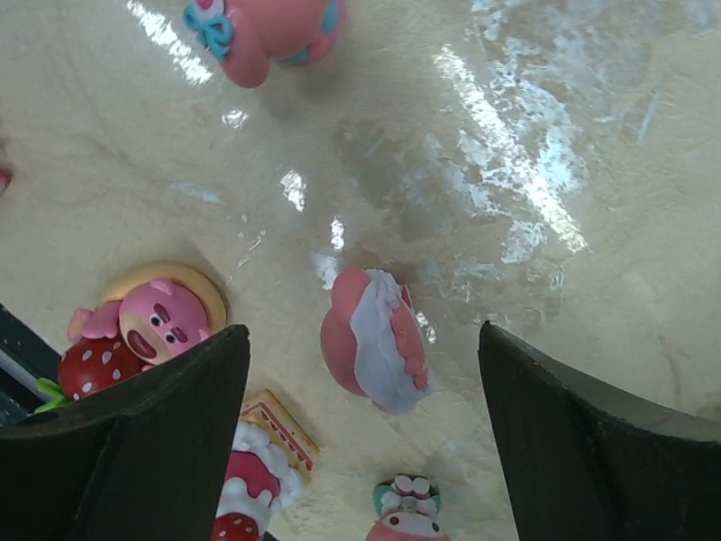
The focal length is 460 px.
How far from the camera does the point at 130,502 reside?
7.3 cm

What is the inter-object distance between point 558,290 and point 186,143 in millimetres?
173

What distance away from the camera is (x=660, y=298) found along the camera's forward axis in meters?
0.197

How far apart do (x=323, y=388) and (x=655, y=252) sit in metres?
0.164

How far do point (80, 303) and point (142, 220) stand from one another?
5.8 cm

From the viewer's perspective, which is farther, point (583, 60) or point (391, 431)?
point (391, 431)

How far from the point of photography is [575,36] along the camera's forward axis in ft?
0.542

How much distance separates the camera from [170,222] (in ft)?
0.666

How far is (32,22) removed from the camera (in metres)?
0.178

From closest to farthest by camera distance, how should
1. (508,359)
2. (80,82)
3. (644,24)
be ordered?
1. (508,359)
2. (644,24)
3. (80,82)

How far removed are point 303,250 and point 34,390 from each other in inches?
6.79

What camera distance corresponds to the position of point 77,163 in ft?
0.645

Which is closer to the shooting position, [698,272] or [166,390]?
[166,390]

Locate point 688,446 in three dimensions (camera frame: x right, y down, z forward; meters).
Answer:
(0.037, 0.020, 0.050)

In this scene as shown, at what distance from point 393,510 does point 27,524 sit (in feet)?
0.649

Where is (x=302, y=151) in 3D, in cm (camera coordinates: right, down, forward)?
(-2.4, -4.9, 18.8)

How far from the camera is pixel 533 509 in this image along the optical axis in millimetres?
97

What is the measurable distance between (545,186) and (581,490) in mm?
137

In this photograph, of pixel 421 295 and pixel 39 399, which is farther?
pixel 39 399

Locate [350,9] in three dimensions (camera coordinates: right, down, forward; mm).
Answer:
(-4, -97, 168)

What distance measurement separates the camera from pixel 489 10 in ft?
0.540

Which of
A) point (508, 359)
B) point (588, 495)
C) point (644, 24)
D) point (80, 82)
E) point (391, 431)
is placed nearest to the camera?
point (588, 495)

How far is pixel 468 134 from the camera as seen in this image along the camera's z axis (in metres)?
0.180
